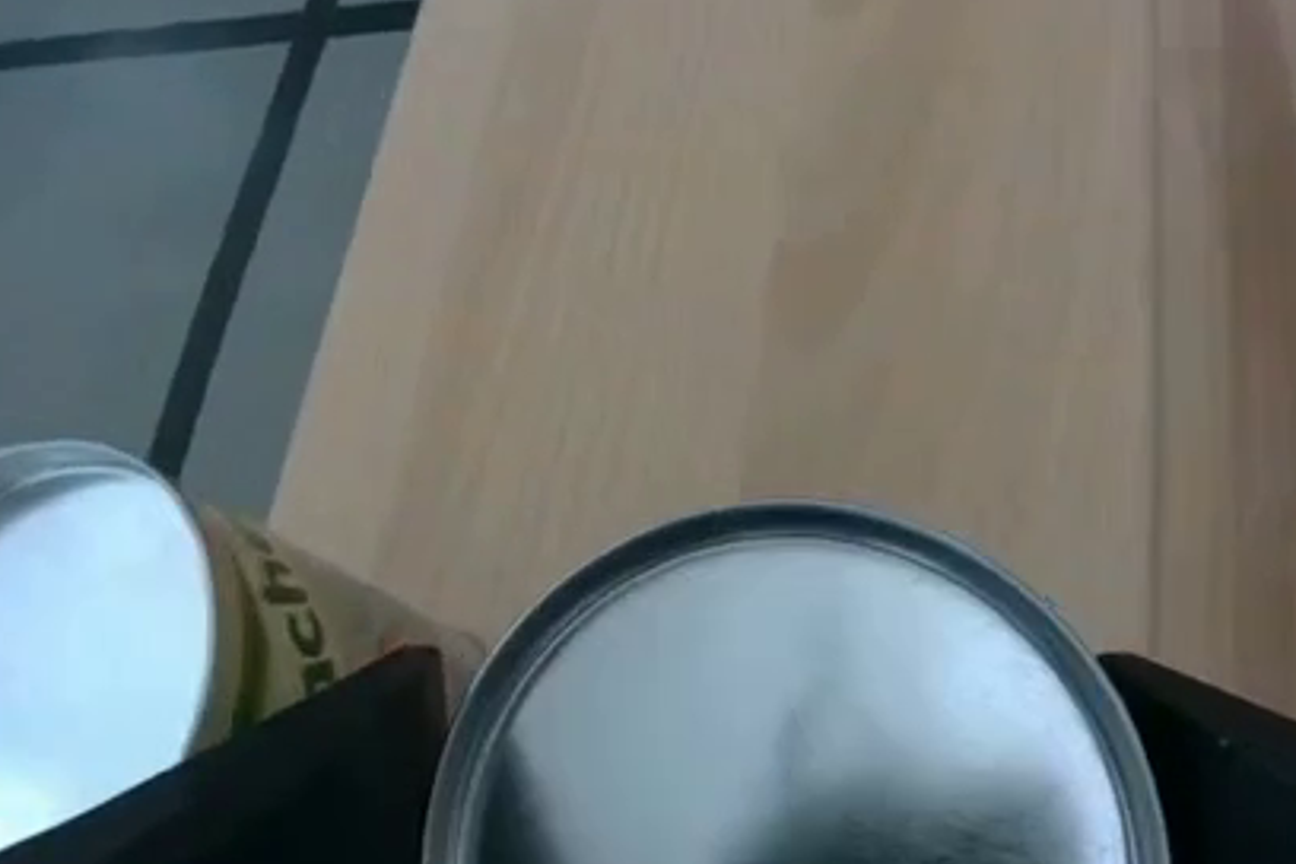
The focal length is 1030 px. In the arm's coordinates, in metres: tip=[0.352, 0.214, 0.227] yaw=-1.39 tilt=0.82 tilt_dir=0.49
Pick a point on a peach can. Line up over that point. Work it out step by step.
Peach can: pixel (792, 802)
Where the gripper would land: (790, 708)
Error right in the image ~ 0.002 m
Error up in the image ~ -0.012 m
Image right, in the arm's axes = (cos(yaw), sin(yaw)) = (cos(-1.39), sin(-1.39)) = (0.180, -0.984)
Image up, in the arm's axes = (-sin(yaw), cos(yaw)) = (0.984, 0.180)
Move = error right * image right + error up * image up = 0.002 * (0.180, -0.984) + (-0.012) * (0.984, 0.180) = (-0.011, -0.004) m
Goal = tip + move = (0.352, 0.214) + (-0.011, -0.004) = (0.341, 0.210) m
Length of the move = sqrt((-0.011)**2 + (-0.004)**2) = 0.012 m
Already lined up (within 0.02 m)? 0.012 < 0.02, so yes
